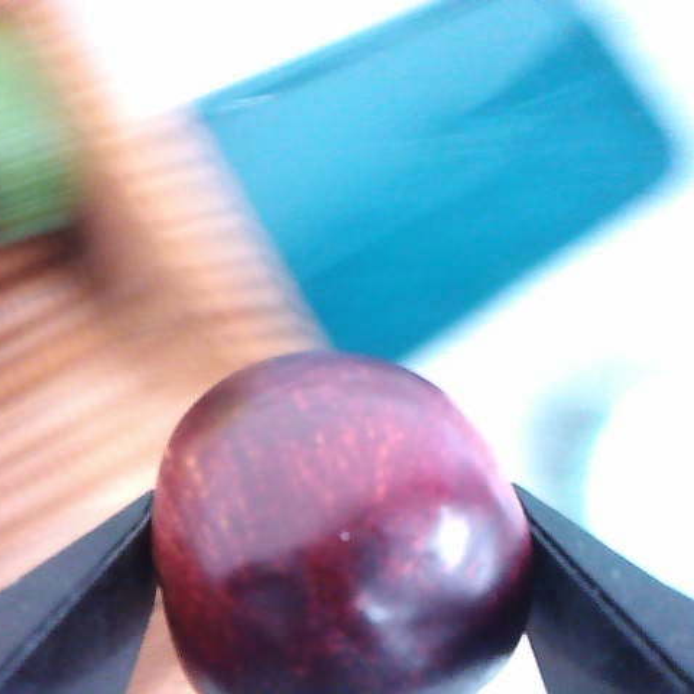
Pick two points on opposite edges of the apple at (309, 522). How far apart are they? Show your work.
True size ≈ 5.8 cm
Edges: (153, 522), (525, 522)
Size in pixels = 525 - 153 = 372 px
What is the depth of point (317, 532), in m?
0.091
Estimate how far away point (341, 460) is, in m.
0.096
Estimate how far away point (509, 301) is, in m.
0.321
